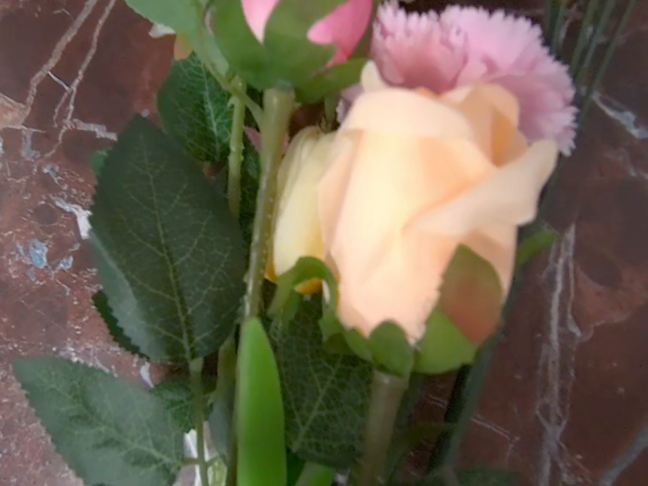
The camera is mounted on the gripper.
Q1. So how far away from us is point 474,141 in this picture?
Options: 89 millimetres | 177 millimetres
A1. 89 millimetres

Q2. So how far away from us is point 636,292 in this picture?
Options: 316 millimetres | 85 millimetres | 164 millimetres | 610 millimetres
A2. 164 millimetres

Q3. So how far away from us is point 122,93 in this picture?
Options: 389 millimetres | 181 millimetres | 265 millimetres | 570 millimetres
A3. 181 millimetres

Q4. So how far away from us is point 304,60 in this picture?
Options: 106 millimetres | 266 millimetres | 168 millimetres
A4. 106 millimetres

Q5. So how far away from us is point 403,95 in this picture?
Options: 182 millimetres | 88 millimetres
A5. 88 millimetres

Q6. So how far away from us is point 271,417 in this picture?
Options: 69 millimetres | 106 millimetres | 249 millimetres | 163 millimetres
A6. 106 millimetres

